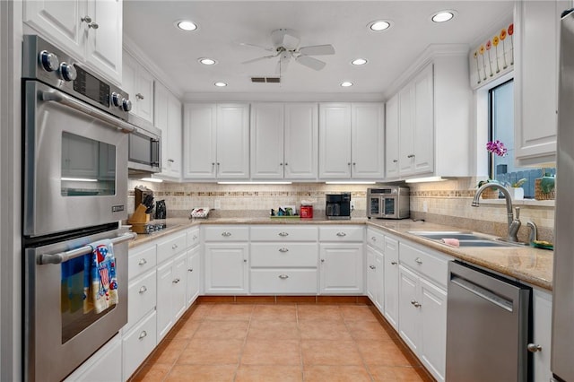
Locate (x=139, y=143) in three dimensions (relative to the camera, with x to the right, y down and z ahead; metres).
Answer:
(-1.09, -0.35, 2.56)

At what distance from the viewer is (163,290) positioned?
2701 millimetres

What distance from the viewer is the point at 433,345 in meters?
2.09

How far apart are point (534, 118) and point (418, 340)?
1542 millimetres

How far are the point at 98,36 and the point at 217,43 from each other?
138cm

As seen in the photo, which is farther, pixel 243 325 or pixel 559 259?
pixel 243 325

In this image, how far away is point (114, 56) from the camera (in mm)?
1701

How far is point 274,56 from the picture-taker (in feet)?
9.18

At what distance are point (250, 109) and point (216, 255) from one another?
5.83 feet

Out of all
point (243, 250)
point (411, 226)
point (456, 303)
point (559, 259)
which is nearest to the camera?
point (559, 259)

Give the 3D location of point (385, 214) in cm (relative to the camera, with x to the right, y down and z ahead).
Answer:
(113, 27, 398)

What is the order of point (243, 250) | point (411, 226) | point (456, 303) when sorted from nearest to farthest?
point (456, 303), point (411, 226), point (243, 250)

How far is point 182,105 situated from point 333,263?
8.55 ft

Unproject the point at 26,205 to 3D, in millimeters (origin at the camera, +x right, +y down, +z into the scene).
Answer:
(-836, 47, 1112)

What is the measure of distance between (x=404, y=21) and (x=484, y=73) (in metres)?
0.79

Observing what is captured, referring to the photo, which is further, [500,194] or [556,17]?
[500,194]

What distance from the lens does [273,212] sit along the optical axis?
4.43 metres

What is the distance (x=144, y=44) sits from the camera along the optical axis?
2.82m

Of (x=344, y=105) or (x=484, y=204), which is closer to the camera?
(x=484, y=204)

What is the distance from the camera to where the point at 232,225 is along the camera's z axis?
12.8 feet

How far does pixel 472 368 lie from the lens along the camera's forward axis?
162 centimetres

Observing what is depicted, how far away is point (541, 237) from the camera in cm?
207

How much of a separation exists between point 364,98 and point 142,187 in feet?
9.02
